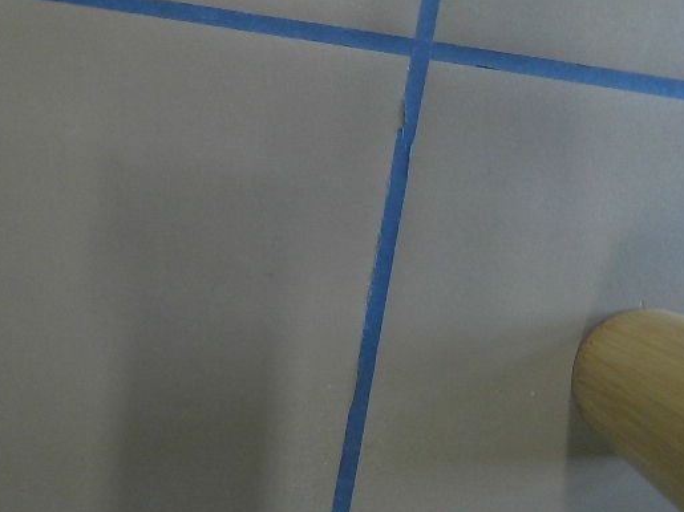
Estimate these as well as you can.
Prompt: How far would I have to move to get from point <369, 296> to point <267, 264> in a straight line (centimeters)? A rough figure will do. Don't use digits.
Response: Six centimetres

Prompt: does the camera sit more than 54 centimetres from point <319, 320>
Response: No

Prompt: Quick one: depth of point <251, 223> (centimeters)? A rough figure will do. Don't use digits.
Response: Thirty-five centimetres

Prompt: What's the range from the camera to point <460, 365> (centimeters)? A rough figure will do. Don't use digits.
Response: Thirty-five centimetres

Prompt: Depth of point <660, 59> from the viewer (centimeters)? A rough figure will do. Don't use digits.
Response: Thirty-four centimetres

Prompt: Give the depth of point <267, 264> relative to the camera. Answer in centimeters. A rough figure will do. Don't use digits.
Response: Thirty-five centimetres

